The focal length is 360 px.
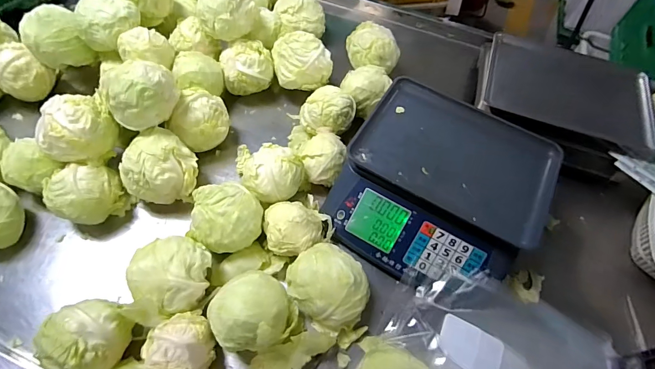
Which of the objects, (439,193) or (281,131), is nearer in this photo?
(439,193)

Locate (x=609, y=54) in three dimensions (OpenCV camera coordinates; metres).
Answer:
(1.013, -0.468, 1.319)

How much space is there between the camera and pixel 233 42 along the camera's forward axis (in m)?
0.784

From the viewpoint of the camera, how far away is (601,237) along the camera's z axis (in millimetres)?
739

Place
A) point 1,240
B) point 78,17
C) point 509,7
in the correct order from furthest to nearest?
point 509,7, point 78,17, point 1,240

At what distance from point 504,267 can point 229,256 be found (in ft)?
1.506

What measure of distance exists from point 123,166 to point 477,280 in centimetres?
62.1

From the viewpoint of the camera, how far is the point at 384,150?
644 mm

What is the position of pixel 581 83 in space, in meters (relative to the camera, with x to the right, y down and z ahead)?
(0.544, -0.216, 0.783)

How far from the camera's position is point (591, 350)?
0.608 meters

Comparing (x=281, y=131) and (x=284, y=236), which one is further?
(x=281, y=131)

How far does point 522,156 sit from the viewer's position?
0.652m

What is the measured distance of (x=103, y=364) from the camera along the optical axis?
1.581ft

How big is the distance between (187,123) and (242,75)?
0.178 meters

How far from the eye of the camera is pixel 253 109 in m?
0.832

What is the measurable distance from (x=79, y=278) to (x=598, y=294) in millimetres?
962

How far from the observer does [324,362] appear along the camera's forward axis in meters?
0.565

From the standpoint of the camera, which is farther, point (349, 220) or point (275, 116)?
point (275, 116)

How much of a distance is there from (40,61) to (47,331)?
0.570 meters

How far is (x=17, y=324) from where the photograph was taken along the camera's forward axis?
0.560m

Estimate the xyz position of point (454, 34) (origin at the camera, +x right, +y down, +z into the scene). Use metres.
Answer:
(0.343, -0.404, 0.982)

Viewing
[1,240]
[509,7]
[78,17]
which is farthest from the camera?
[509,7]

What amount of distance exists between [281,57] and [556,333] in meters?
0.719
